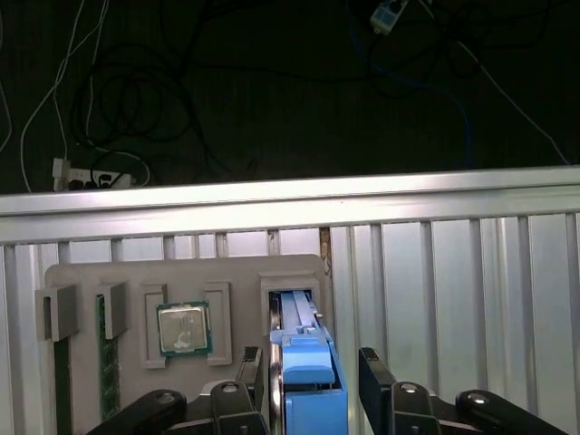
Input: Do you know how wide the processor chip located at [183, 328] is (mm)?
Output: 36 millimeters or so.
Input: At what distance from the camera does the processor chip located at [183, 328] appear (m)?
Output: Looks like 0.252 meters.
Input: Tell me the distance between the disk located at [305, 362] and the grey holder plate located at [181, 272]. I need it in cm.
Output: 16.7 centimeters
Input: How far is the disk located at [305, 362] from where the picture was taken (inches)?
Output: Close to 4.8 inches.
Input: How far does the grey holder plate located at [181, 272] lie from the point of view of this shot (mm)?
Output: Looks like 265 millimeters.
